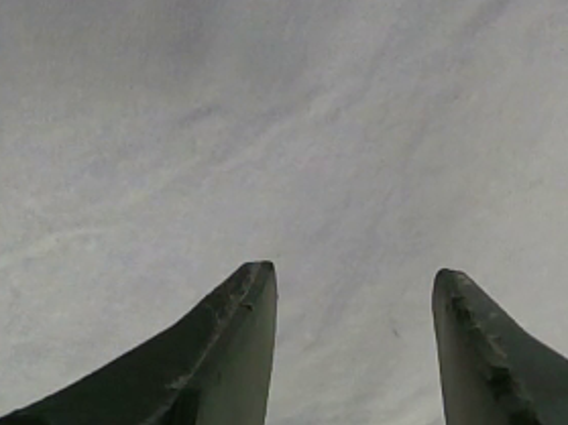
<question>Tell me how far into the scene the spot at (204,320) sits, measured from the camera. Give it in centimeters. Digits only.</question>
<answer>11.3</answer>
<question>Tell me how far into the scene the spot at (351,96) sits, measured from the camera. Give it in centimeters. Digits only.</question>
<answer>19.6</answer>
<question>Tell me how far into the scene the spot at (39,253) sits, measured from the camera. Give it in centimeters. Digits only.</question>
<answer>19.6</answer>
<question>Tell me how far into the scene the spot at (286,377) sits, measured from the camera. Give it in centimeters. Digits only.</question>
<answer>23.7</answer>
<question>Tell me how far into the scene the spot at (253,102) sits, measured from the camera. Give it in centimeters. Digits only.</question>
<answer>19.1</answer>
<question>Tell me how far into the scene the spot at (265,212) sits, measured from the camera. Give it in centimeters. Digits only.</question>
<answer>20.7</answer>
